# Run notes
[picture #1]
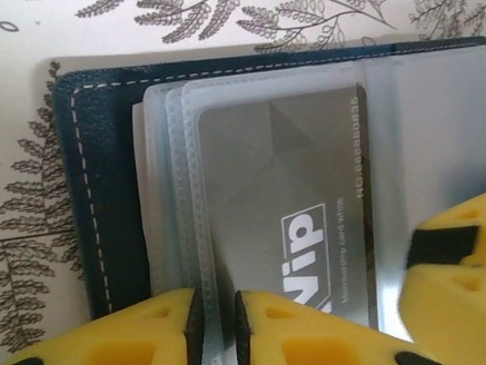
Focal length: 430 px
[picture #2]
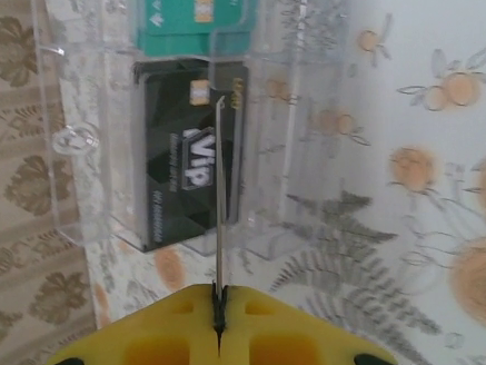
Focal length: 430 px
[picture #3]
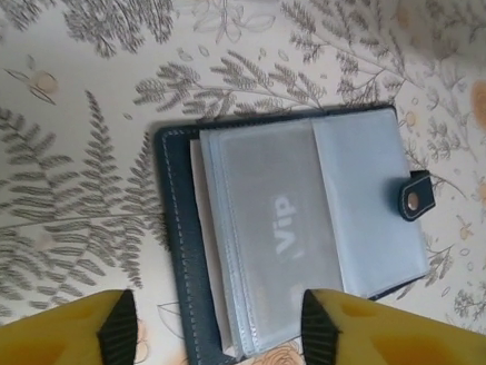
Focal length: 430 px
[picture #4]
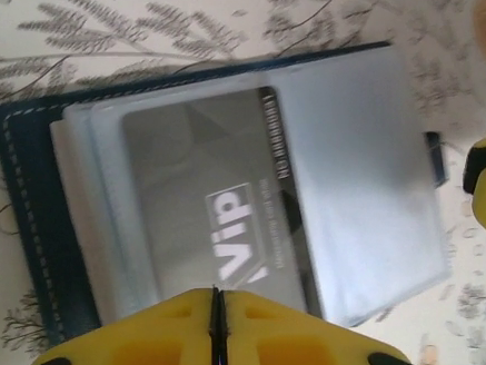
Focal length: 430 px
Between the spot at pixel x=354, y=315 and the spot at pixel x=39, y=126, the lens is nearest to the spot at pixel x=39, y=126.
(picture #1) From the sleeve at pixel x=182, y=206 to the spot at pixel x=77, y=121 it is 27 millimetres.
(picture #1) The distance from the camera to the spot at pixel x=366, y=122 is 118 millimetres.
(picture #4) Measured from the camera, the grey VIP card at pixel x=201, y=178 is 126 millimetres away.
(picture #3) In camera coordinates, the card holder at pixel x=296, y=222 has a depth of 205 millimetres.
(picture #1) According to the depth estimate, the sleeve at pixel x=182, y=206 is 89 millimetres from the camera.
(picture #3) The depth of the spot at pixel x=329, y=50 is 241 millimetres.
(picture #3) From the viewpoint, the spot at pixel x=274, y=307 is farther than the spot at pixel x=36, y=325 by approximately 121 millimetres.
